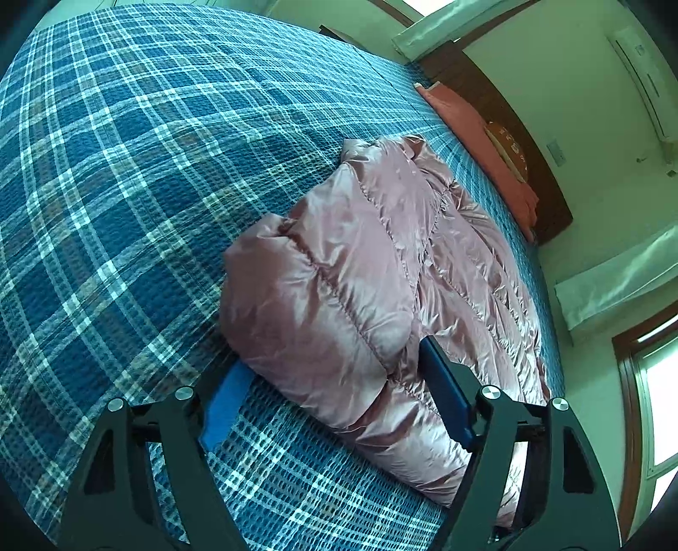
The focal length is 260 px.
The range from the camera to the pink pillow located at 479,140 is 38.9 in.
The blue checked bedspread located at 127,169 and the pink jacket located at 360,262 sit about 5.1 in from each other.
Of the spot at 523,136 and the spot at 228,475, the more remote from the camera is the spot at 523,136.
